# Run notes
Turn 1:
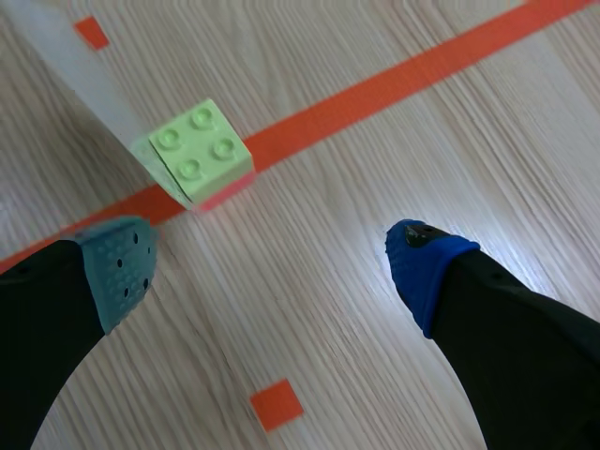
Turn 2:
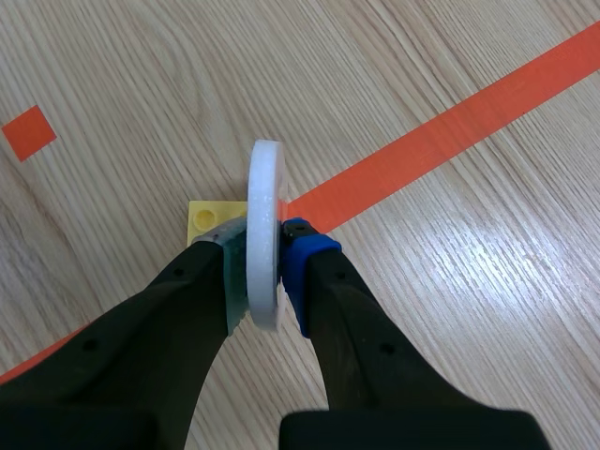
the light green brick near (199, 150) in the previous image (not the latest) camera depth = 6.0 in
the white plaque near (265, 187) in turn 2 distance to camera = 3.8 in
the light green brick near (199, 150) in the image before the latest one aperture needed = 1.2 in
